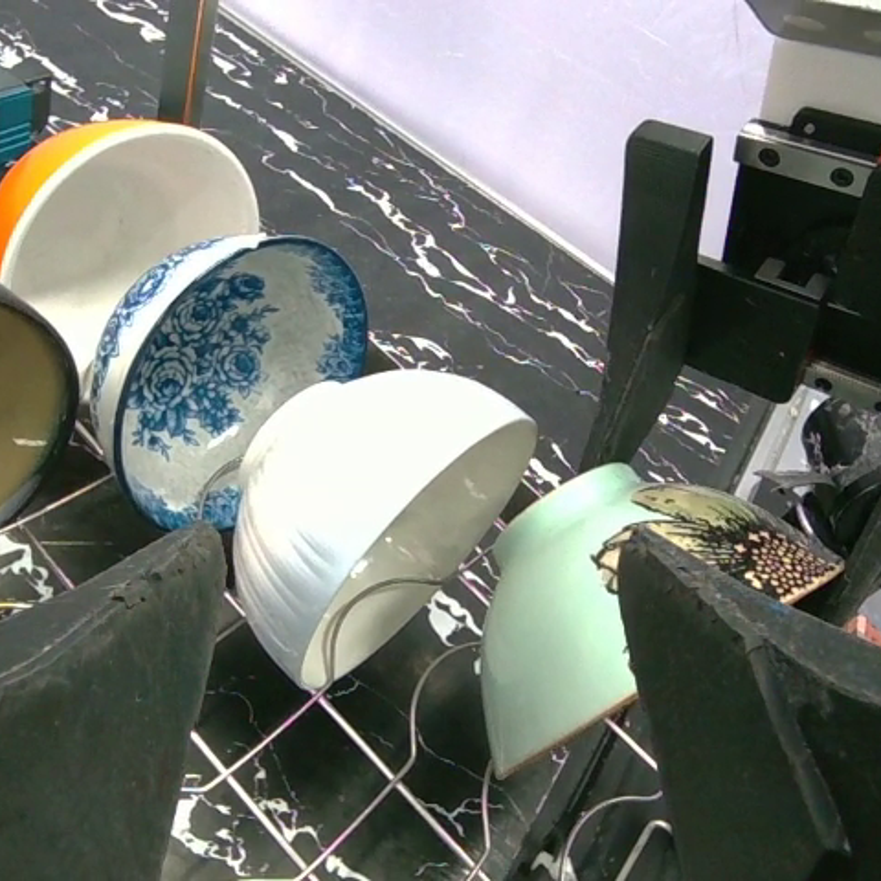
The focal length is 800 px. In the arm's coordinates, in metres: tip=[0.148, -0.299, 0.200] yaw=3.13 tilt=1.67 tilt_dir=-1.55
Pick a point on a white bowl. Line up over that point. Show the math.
White bowl: pixel (384, 467)
Where the gripper would land: (220, 864)
Offset right in the image ~ 0.007 m
Offset up in the image ~ 0.065 m
Image right, in the arm's axes = (cos(yaw), sin(yaw)) = (cos(3.13), sin(3.13)) = (-1.000, 0.012)
Image up, in the arm's axes = (-sin(yaw), cos(yaw)) = (-0.012, -1.000)
Move = offset right * image right + offset up * image up = 0.007 * (-1.000, 0.012) + 0.065 * (-0.012, -1.000) = (-0.008, -0.065) m
New position = tip + move = (0.148, -0.299) + (-0.008, -0.065) = (0.140, -0.364) m
Length of the move = sqrt((-0.008)**2 + (-0.065)**2) = 0.065 m
Lined up to begin with (within 0.02 m)? 0.065 >= 0.02, so no
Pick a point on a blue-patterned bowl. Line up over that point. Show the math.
Blue-patterned bowl: pixel (237, 322)
Where the gripper would land: (220, 864)
Offset right in the image ~ -0.044 m, ignoring height (the point only appears right of the landing spot because of the viewpoint)
Offset up in the image ~ 0.180 m
Image right, in the arm's axes = (cos(yaw), sin(yaw)) = (cos(3.13), sin(3.13)) = (-1.000, 0.012)
Image up, in the arm's axes = (-sin(yaw), cos(yaw)) = (-0.012, -1.000)
Move = offset right * image right + offset up * image up = -0.044 * (-1.000, 0.012) + 0.180 * (-0.012, -1.000) = (0.042, -0.181) m
New position = tip + move = (0.148, -0.299) + (0.042, -0.181) = (0.190, -0.480) m
Length of the move = sqrt(0.042**2 + (-0.181)**2) = 0.186 m
Lined up to begin with (within 0.02 m)? 0.186 >= 0.02, so no
